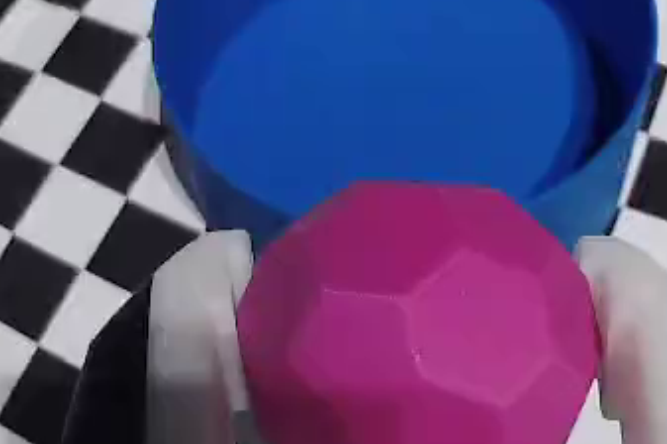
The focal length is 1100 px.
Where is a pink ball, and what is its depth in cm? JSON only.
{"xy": [420, 332], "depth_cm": 9.5}
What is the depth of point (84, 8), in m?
0.262
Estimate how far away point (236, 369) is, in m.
0.104
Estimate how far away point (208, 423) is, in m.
0.088
